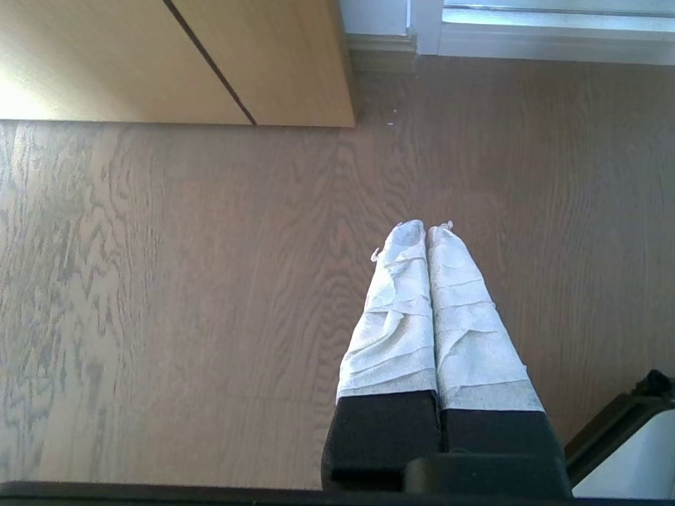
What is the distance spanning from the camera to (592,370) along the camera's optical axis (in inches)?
24.98

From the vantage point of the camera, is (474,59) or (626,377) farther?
(474,59)

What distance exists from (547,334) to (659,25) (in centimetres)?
48.6

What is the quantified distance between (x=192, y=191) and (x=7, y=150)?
31.9 cm

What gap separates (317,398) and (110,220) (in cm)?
43.0

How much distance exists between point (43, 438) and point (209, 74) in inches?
23.09

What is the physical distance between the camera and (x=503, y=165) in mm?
702

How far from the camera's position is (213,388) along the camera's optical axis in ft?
2.280

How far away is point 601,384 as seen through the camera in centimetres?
63.0

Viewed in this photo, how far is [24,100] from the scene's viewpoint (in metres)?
0.720

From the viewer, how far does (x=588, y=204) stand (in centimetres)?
67.6

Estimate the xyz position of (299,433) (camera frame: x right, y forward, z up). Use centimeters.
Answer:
(-5.4, 66.9, -26.3)

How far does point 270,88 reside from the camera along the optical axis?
2.043 ft

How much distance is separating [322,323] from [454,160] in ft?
1.071

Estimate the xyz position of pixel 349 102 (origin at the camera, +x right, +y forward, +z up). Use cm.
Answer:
(1.9, 64.6, 21.0)

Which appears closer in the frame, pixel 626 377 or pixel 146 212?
pixel 626 377

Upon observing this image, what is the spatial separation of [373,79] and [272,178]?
0.759 ft

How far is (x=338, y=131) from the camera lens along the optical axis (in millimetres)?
742

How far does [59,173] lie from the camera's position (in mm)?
780

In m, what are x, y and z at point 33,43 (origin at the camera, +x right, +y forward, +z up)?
(-0.351, 0.566, 0.243)
